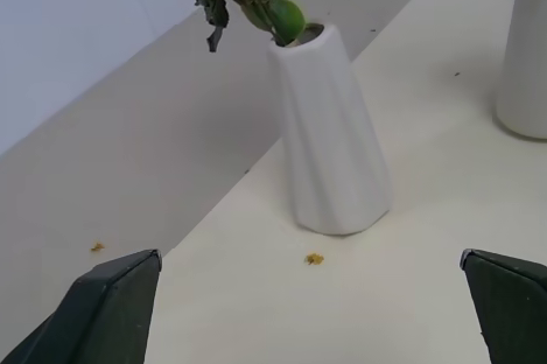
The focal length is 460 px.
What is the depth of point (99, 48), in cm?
69.2
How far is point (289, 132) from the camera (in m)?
0.299
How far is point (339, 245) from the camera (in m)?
0.347
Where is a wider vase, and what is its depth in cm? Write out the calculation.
Location: (339, 183)
Edges: (315, 25), (346, 234)
Size in the image = √((346 - 315)² + (234 - 25)²) = 211 px
Physical size ≈ 14.6 cm
Distance from the camera = focal length × physical size / size in the image = 460 × 14.6 / 211 = 31.8 cm
